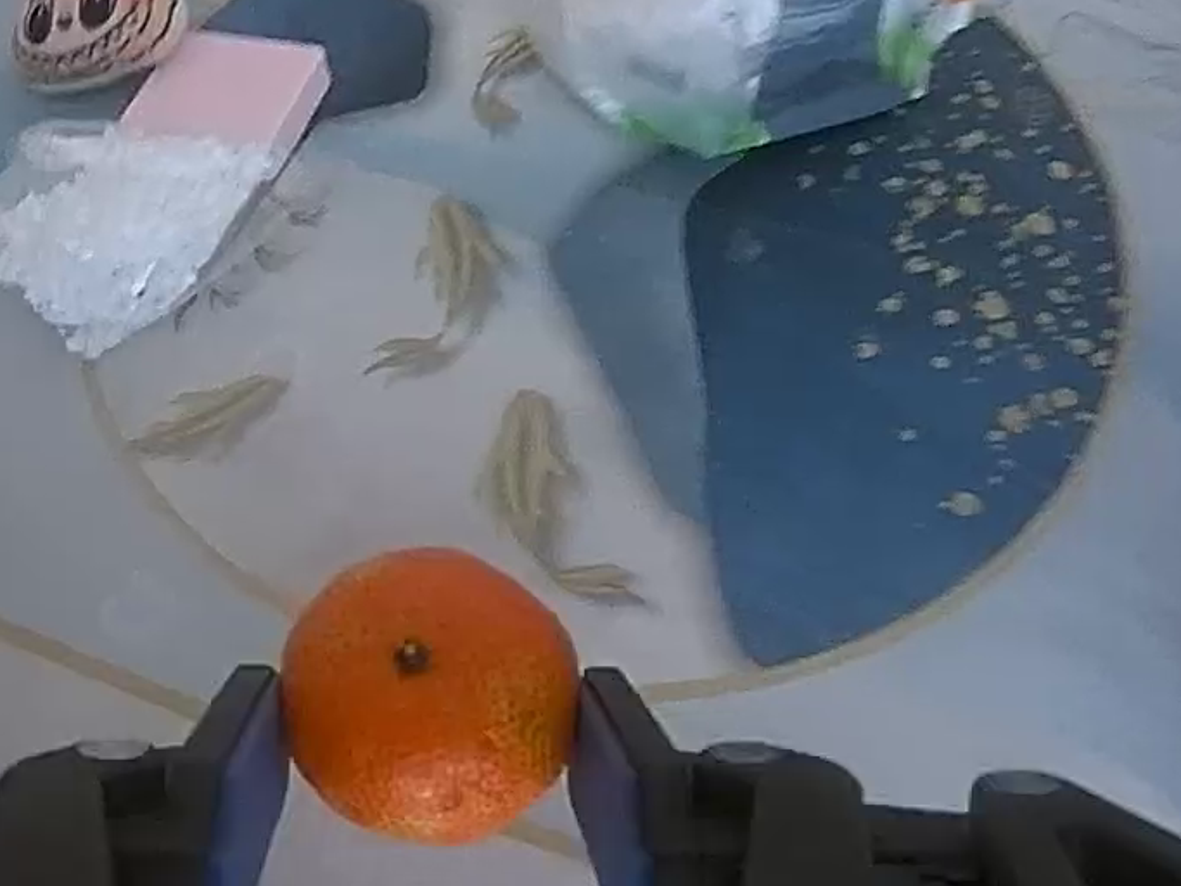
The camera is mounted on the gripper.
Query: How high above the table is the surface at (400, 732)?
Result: Its height is 9 centimetres.
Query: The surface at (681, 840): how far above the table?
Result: It's 11 centimetres up.
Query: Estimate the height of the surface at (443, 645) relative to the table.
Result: Its height is 9 centimetres.
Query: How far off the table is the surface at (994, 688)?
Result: Its height is 0 centimetres.
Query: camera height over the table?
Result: The camera is at 22 centimetres.
